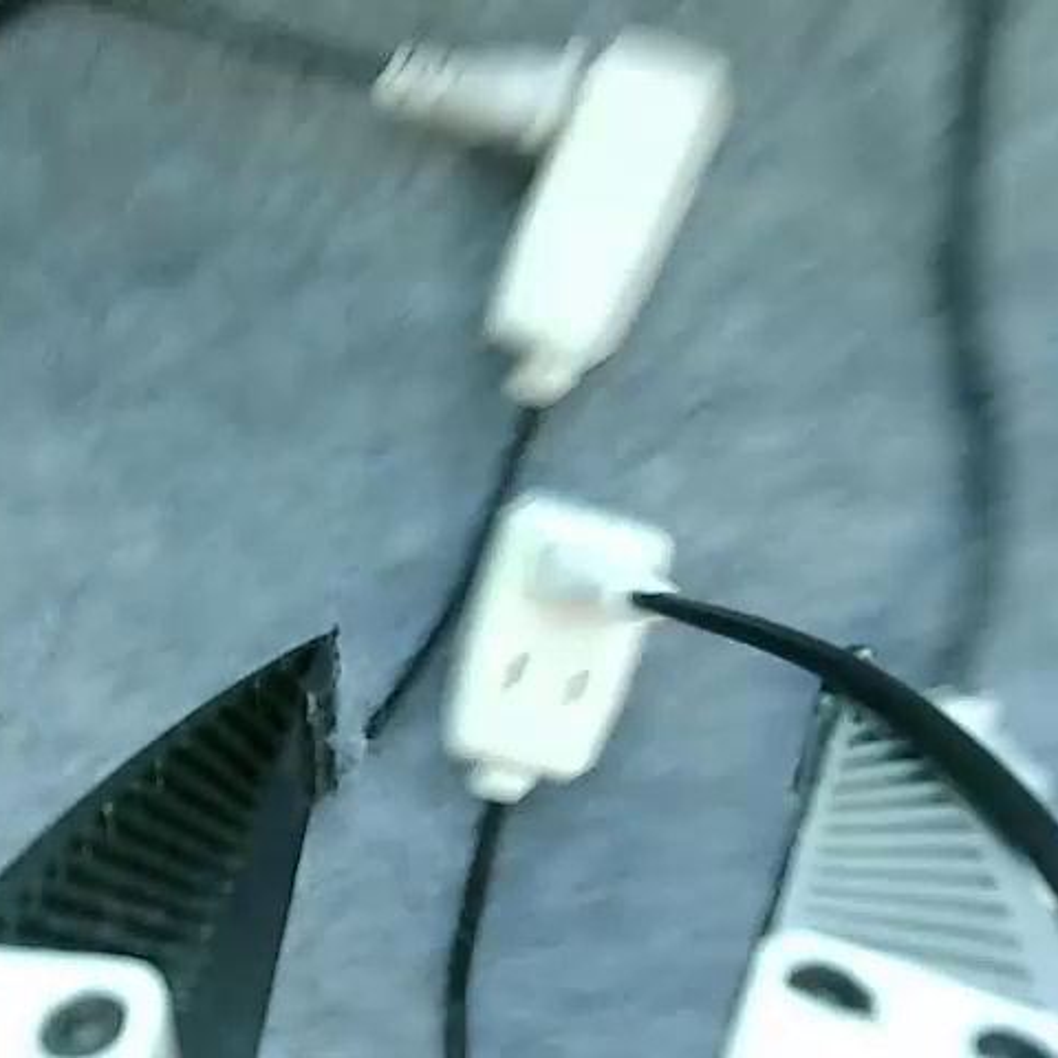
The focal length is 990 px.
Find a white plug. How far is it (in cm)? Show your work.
Position in the image: (549, 660)
Edge pixels: (499, 801), (595, 513)
Apparent span = √((595 - 499)² + (801 - 513)²) = 304 px
Actual span ≈ 6.6 cm
Depth = focal length · actual span / apparent span = 990 · 6.6 / 304 = 21.5 cm
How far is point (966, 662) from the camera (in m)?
0.19
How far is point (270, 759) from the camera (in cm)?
11.0
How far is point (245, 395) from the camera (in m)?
0.23
